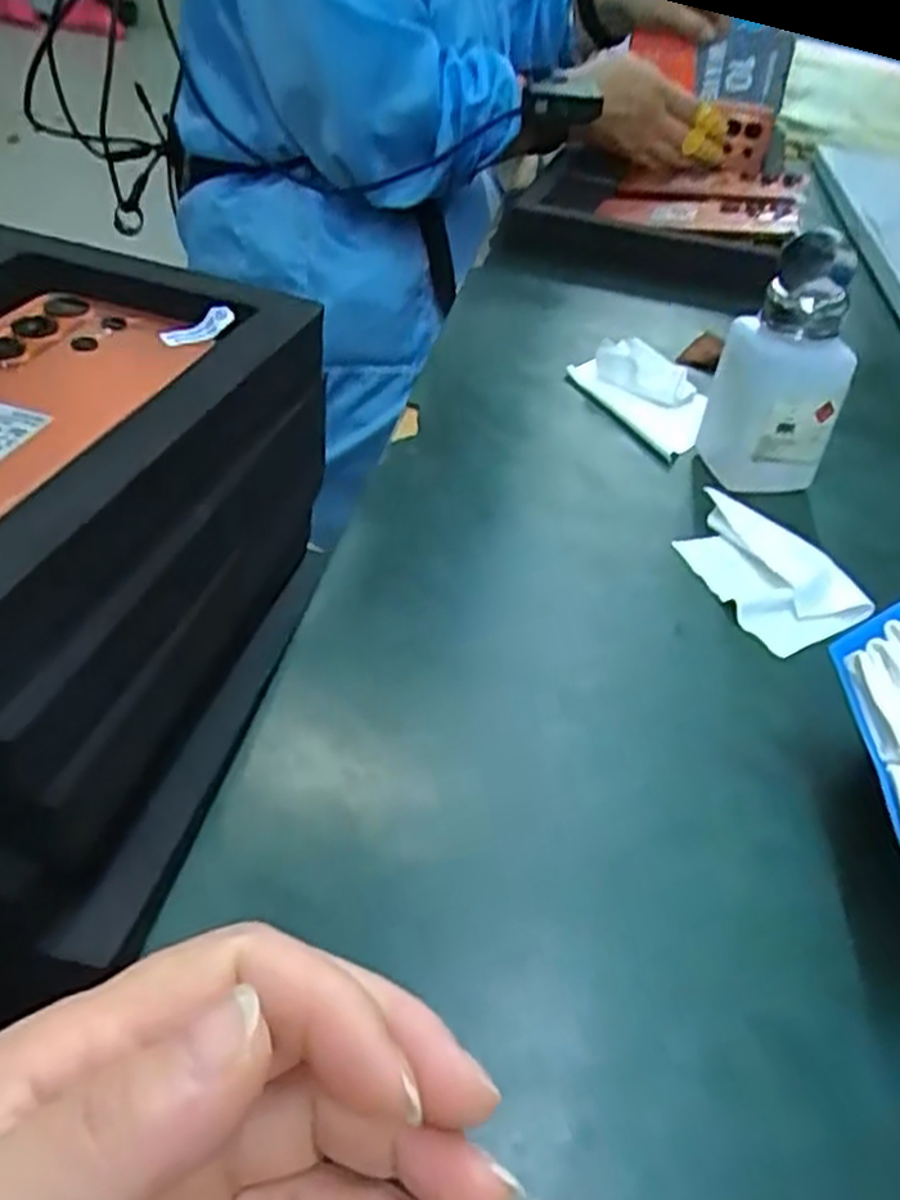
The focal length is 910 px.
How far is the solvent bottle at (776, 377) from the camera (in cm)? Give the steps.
Endpoints: (832, 228), (743, 494)
Actual size ≈ 14.4 cm
Apparent size = √((832 − 743)² + (494 − 228)²) = 280 px
Distance = focal length × actual size ÷ apparent size = 910 × 14.4 ÷ 280 = 46.8 cm
